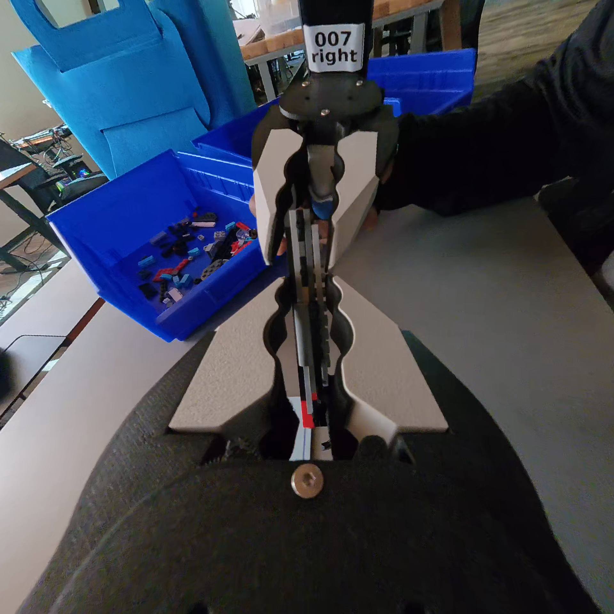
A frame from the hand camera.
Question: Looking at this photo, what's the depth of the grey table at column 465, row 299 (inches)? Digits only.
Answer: 9.9

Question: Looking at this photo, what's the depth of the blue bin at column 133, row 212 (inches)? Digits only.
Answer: 17.0

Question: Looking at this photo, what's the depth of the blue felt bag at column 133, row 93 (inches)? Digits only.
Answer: 16.9

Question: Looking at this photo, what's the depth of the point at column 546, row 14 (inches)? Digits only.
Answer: 140.2

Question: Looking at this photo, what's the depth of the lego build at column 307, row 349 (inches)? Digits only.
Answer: 5.3

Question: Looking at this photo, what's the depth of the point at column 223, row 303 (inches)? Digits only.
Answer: 12.2

